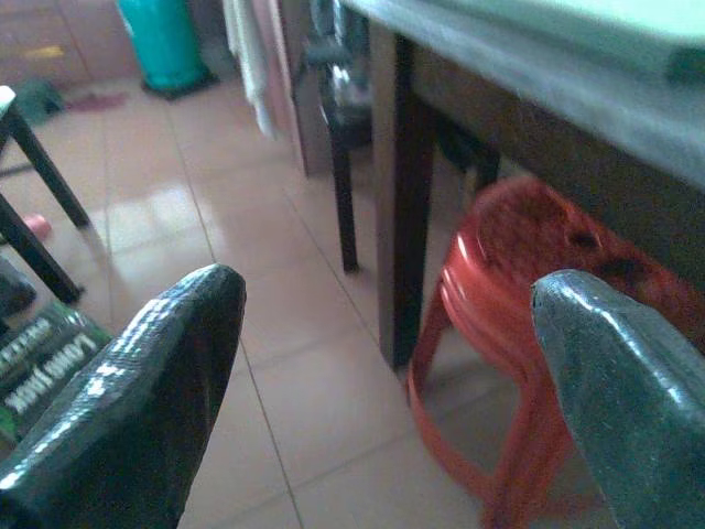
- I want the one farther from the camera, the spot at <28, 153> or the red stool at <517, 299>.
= spot at <28, 153>
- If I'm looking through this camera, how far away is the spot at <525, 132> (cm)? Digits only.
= 34.6
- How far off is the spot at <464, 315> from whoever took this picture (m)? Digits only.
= 0.532
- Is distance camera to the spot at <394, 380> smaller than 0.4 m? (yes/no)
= No
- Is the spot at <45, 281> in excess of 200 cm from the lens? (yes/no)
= No
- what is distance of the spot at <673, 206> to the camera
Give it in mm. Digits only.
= 250
